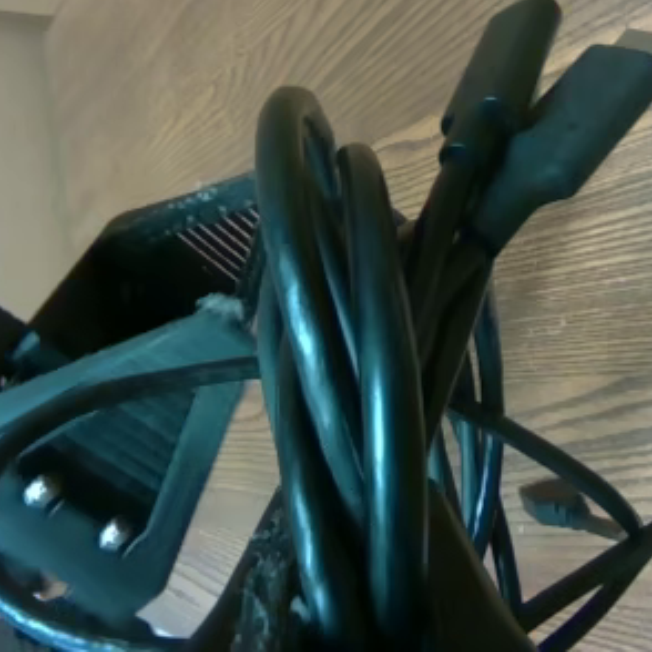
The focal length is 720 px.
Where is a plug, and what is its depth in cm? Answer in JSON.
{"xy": [599, 98], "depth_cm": 10.5}
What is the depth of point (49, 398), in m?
0.159
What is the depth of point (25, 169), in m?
0.975
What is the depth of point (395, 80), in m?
0.456
